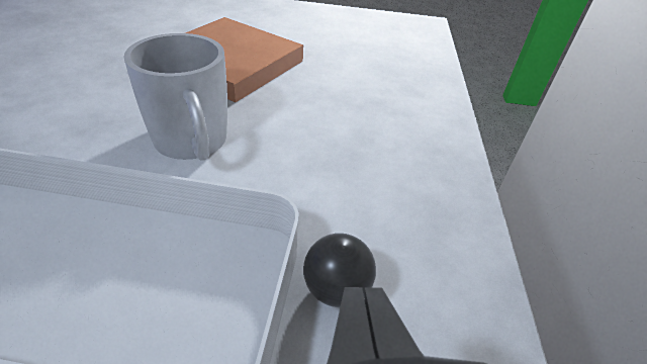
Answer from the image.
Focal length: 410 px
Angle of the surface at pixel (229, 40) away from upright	90 deg
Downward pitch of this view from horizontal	42 deg
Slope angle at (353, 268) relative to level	36 deg
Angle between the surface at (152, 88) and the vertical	1 deg
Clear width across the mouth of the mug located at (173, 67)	7.1 centimetres
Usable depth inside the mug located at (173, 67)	7.9 centimetres
